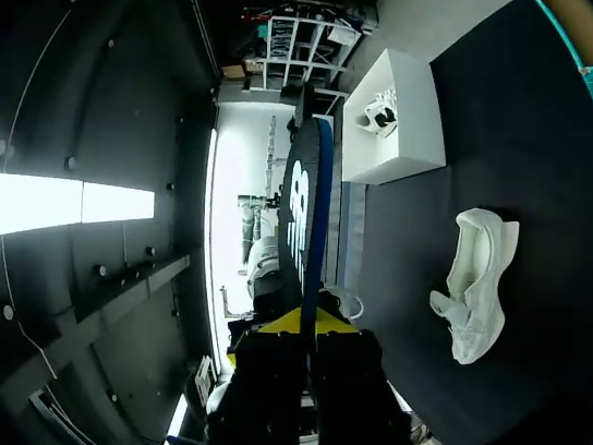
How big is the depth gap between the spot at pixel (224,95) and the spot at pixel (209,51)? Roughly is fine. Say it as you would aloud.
One hundred seventeen centimetres

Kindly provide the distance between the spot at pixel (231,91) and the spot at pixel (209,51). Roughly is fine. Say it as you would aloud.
One hundred twenty-two centimetres

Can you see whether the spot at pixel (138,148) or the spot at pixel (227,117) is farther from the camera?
The spot at pixel (227,117)

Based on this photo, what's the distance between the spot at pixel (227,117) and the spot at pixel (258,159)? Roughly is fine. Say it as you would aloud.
One hundred twenty-seven centimetres

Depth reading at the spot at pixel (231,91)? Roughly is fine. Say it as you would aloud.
Four hundred forty-three centimetres

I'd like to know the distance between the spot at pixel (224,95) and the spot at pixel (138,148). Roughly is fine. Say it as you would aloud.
Two hundred forty-two centimetres

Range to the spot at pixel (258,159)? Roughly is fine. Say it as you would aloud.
Four hundred fifty-three centimetres

